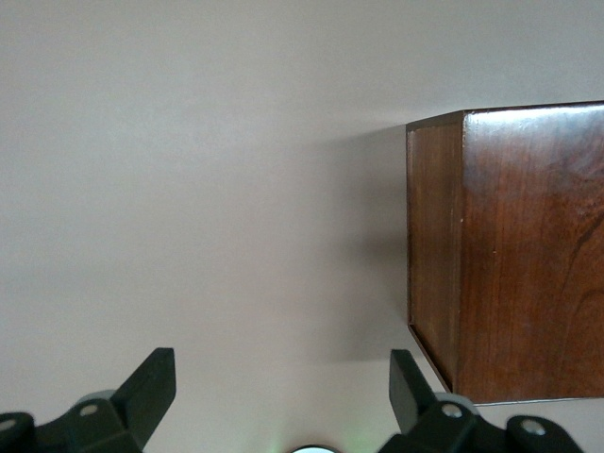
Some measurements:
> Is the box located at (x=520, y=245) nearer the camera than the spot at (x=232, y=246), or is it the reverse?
box located at (x=520, y=245)
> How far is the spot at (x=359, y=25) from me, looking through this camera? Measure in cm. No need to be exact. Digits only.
54
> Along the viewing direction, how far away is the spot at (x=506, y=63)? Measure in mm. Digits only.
556
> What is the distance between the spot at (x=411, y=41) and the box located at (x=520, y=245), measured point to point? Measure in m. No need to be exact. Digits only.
0.35
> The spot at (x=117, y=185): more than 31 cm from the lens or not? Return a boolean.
true
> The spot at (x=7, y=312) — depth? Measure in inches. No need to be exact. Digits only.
25
